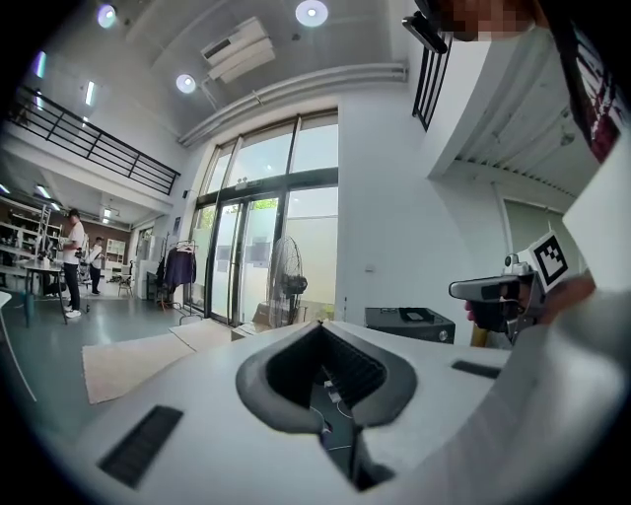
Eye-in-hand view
- Can you estimate how far pixel (x=392, y=141) is from pixel (x=220, y=185) (m)?
- Approx. 3.41 m
- pixel (x=319, y=278) further than 0.9 m from cam
True or false?
- True
- Let me know the depth of the machine at (x=409, y=321). I need it in m.
- Approx. 0.85 m
- pixel (x=444, y=186) further from lens than pixel (x=220, y=185)
True or false?
- False
- Camera-to-pixel (x=400, y=165) range (m)?
- Approx. 1.61 m
- Please give distance of pixel (x=319, y=278) from the machine at (x=409, y=321). I need it in m.
- Approx. 1.31 m
